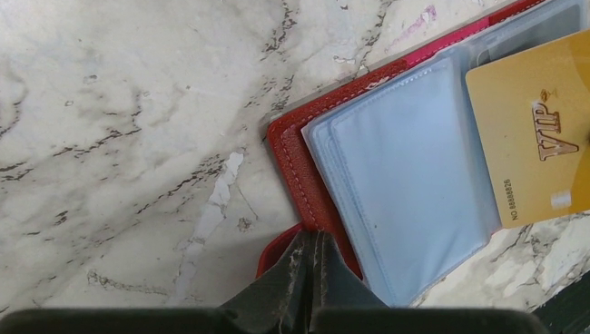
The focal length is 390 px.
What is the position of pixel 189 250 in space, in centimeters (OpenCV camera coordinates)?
(-3.6, 2.8, 13.6)

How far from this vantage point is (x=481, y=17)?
0.508 feet

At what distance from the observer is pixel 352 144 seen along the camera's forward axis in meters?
0.14

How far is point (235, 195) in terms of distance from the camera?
0.450 ft

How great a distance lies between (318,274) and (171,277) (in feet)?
0.20

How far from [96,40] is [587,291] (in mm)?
318

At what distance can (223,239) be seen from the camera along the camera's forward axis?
14.0cm

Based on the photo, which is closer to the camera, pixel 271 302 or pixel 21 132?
pixel 271 302

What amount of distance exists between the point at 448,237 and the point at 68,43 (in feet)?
0.51

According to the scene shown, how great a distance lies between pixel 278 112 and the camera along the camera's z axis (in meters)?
0.14

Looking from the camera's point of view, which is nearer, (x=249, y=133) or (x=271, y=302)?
(x=271, y=302)

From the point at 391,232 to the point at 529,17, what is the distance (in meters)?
0.11

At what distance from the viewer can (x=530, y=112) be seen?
151 millimetres

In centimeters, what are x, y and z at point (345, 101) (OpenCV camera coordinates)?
(1.8, -2.3, 13.9)

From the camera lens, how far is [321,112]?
0.14 m

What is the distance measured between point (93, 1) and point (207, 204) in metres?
0.07

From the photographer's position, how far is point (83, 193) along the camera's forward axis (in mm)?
120

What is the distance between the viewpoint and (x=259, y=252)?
14.7cm

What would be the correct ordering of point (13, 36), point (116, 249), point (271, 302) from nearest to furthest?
point (271, 302), point (13, 36), point (116, 249)

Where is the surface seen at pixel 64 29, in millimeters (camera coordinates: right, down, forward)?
(-58, -35, 108)

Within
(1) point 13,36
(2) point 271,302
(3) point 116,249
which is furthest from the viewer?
(3) point 116,249

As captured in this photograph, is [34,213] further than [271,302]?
Yes

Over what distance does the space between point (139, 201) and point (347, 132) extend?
72mm
